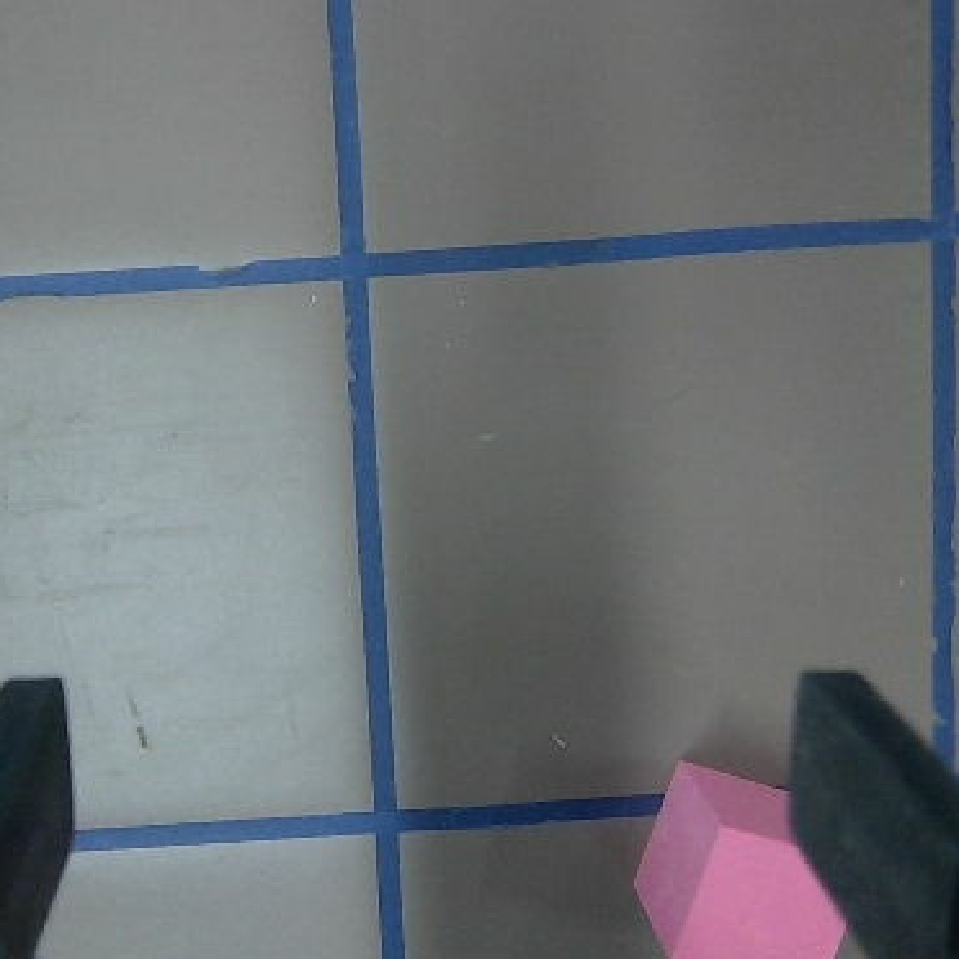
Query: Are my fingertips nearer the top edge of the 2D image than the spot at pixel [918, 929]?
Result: Yes.
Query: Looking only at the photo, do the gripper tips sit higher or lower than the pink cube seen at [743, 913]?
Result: Higher.
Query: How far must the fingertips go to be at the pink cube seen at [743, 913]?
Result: Approximately 36.1 centimeters.
